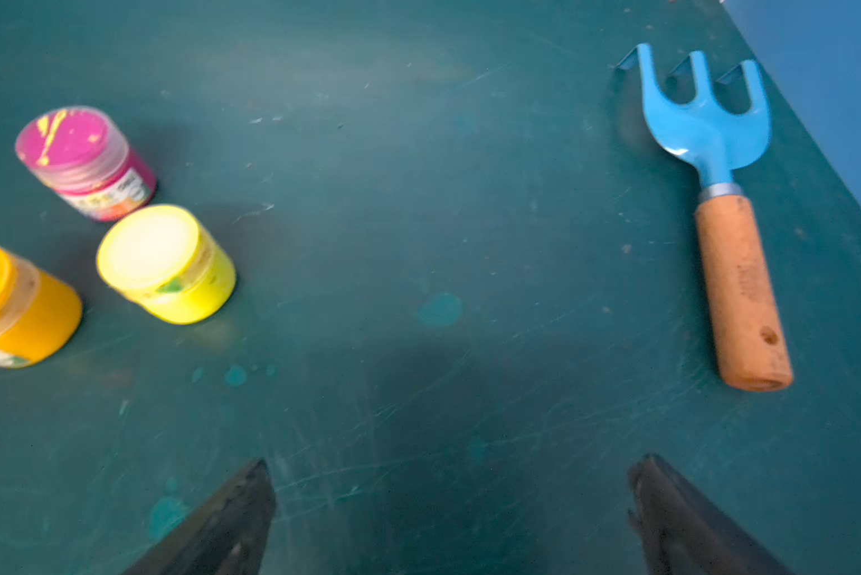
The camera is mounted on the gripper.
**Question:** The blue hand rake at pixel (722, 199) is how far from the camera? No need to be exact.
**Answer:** 185 mm

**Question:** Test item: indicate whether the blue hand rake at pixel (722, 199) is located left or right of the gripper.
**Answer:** right

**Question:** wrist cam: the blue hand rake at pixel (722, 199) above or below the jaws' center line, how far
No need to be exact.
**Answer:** up: 35 mm

